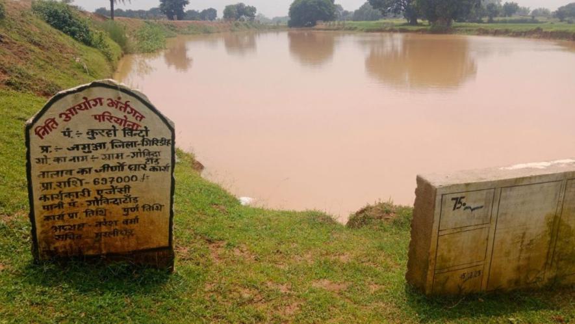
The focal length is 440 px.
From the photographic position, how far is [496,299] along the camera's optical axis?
127 inches

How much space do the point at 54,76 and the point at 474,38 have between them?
3849cm

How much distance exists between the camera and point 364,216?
16.8 feet

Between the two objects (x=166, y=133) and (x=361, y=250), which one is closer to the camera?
(x=166, y=133)

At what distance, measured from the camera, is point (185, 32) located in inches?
2030

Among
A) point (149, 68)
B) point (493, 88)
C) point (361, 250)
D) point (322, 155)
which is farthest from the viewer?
point (149, 68)

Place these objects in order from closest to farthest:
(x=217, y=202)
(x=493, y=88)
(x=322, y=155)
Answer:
(x=217, y=202)
(x=322, y=155)
(x=493, y=88)

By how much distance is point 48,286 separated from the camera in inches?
114

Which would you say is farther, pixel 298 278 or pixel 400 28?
pixel 400 28

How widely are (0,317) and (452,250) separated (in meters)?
2.88

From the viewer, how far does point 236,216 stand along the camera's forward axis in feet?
15.8

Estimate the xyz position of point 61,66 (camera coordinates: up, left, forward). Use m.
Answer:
(2.44, 5.80, 11.35)

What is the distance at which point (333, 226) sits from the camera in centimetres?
489

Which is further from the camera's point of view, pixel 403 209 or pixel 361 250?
pixel 403 209

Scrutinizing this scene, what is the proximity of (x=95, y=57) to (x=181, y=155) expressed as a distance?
979cm

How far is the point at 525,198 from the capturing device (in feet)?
10.1

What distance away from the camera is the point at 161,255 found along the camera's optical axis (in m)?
3.30

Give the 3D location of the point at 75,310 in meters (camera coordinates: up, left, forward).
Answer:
(-0.90, 1.30, 2.71)

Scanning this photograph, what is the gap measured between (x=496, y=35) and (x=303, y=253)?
45149mm

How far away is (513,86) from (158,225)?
15.7 m

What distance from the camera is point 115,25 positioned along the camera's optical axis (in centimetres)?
2425

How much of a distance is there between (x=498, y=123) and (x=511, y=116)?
953 mm

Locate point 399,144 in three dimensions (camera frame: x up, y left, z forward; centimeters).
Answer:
(36, -236, 937)
